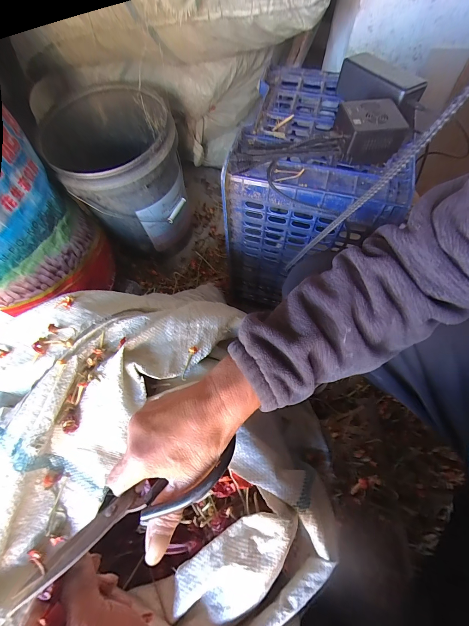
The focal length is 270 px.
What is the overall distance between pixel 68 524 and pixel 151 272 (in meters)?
0.667

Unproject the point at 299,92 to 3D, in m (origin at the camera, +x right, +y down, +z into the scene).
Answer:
(0.116, -0.391, 0.480)

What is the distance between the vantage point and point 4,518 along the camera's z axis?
0.281 meters

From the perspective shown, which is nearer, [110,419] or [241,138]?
[110,419]

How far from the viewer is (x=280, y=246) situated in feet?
1.737

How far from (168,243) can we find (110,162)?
270mm

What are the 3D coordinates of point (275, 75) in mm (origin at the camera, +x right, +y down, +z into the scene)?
(74, -427, 486)

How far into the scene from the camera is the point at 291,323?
0.246 meters

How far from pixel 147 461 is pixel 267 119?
523mm

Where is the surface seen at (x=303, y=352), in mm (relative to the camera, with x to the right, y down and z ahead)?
(58, 33, 227)

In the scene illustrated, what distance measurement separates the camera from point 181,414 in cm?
23.3

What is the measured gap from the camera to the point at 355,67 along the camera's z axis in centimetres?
41.2

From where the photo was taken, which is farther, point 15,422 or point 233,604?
point 15,422

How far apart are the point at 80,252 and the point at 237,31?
58.6cm

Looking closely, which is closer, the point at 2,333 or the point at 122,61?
the point at 2,333

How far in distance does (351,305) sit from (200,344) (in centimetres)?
20.8

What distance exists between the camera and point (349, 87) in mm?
431

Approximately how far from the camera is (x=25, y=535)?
0.311m

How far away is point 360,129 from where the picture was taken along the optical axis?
363 mm

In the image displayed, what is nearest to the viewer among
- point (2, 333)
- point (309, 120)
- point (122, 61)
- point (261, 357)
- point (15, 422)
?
point (261, 357)

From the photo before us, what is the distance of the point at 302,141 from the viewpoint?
41.1cm

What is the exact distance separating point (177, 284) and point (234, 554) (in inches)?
25.41

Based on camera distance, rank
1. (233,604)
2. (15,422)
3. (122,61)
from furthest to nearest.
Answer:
(122,61)
(15,422)
(233,604)
